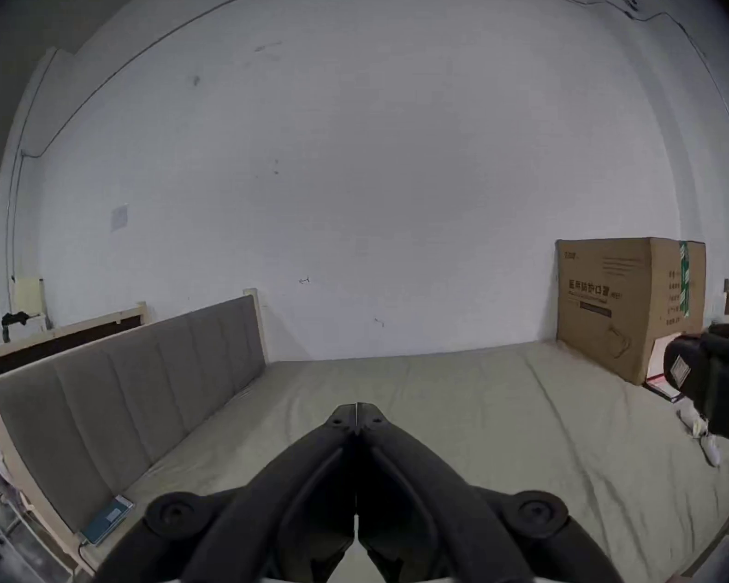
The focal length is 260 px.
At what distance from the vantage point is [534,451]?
44.3 cm

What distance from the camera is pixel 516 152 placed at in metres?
1.009

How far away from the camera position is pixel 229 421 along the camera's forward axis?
0.689 meters

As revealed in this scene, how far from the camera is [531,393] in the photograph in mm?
682

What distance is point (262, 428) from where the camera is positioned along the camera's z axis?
66.0 centimetres

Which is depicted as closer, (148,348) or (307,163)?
(148,348)

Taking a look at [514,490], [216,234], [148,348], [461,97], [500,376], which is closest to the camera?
[514,490]

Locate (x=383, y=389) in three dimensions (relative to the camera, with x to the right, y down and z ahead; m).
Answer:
(0.067, 0.341, 0.869)

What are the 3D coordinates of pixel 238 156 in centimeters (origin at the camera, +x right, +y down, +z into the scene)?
(-64.4, -70.9, 114.2)

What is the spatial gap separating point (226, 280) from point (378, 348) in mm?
845

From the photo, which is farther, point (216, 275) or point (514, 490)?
point (216, 275)

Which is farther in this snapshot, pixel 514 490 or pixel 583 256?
pixel 583 256

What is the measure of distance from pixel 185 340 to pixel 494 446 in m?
0.911

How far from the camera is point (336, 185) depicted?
1.124 m

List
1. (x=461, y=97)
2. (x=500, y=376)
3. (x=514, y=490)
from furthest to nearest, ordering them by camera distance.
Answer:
(x=461, y=97)
(x=500, y=376)
(x=514, y=490)

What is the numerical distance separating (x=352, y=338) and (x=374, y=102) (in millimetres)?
1136

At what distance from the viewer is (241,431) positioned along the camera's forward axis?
0.639 meters

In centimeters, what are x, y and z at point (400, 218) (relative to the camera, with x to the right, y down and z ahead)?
(15.7, -32.2, 111.9)

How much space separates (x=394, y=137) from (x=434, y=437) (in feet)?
3.856

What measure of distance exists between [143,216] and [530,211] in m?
2.213

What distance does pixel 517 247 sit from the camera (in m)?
1.082

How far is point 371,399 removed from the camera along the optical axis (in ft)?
2.646

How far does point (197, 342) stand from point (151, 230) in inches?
42.67
